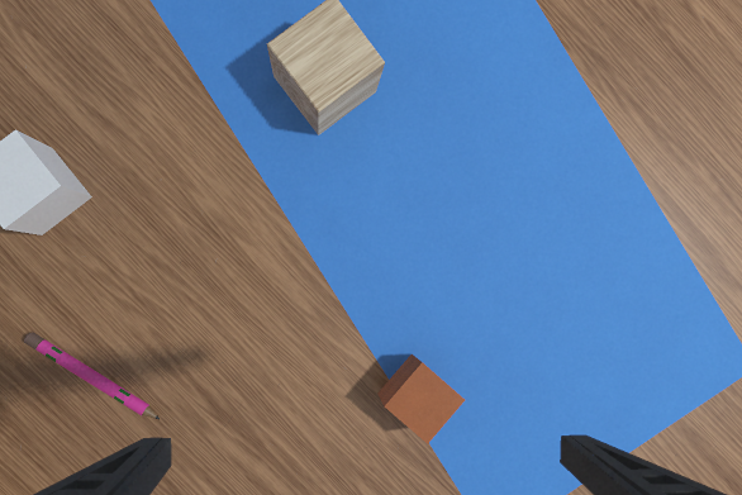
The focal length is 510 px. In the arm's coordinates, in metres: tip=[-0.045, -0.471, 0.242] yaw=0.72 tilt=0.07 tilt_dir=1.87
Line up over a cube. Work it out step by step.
Cube: pixel (326, 65)
Where the gripper would land: (337, 346)
Offset right in the image ≈ -0.009 m
Offset up in the image ≈ 0.174 m
Image right, in the arm's axes = (cos(yaw), sin(yaw)) = (cos(0.72), sin(0.72)) = (0.752, 0.659)
Image up, in the arm's axes = (-sin(yaw), cos(yaw)) = (-0.659, 0.752)
Move = offset right · image right + offset up · image up = -0.009 · (0.752, 0.659) + 0.174 · (-0.659, 0.752) = (-0.121, 0.125) m
Target = tip + move = (-0.045, -0.471) + (-0.121, 0.125) = (-0.166, -0.346) m
Distance to move = √((-0.121)² + 0.125²) = 0.174 m
Lined up already (within 0.02 m)? 0.174 ≥ 0.02, so no
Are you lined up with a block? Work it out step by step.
Block: pixel (419, 399)
Where the gripper would land: (337, 346)
Offset right in the image ≈ 0.051 m
Offset up in the image ≈ -0.029 m
Image right, in the arm's axes = (cos(yaw), sin(yaw)) = (cos(0.72), sin(0.72)) = (0.752, 0.659)
Image up, in the arm's axes = (-sin(yaw), cos(yaw)) = (-0.659, 0.752)
Move = offset right · image right + offset up · image up = 0.051 · (0.752, 0.659) + (-0.029) · (-0.659, 0.752) = (0.057, 0.012) m
Target = tip + move = (-0.045, -0.471) + (0.057, 0.012) = (0.012, -0.459) m
Distance to move = √(0.057² + 0.012²) = 0.058 m
Lined up (within 0.02 m)? 0.058 ≥ 0.02, so no
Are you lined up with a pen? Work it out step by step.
Pen: pixel (89, 375)
Where the gripper would land: (337, 346)
Offset right in the image ≈ -0.165 m
Offset up in the image ≈ -0.018 m
Image right, in the arm's axes = (cos(yaw), sin(yaw)) = (cos(0.72), sin(0.72)) = (0.752, 0.659)
Image up, in the arm's axes = (-sin(yaw), cos(yaw)) = (-0.659, 0.752)
Move = offset right · image right + offset up · image up = -0.165 · (0.752, 0.659) + (-0.018) · (-0.659, 0.752) = (-0.112, -0.122) m
Target = tip + move = (-0.045, -0.471) + (-0.112, -0.122) = (-0.157, -0.593) m
Distance to move = √((-0.112)² + (-0.122)²) = 0.166 m
Lined up (within 0.02 m)? 0.166 ≥ 0.02, so no
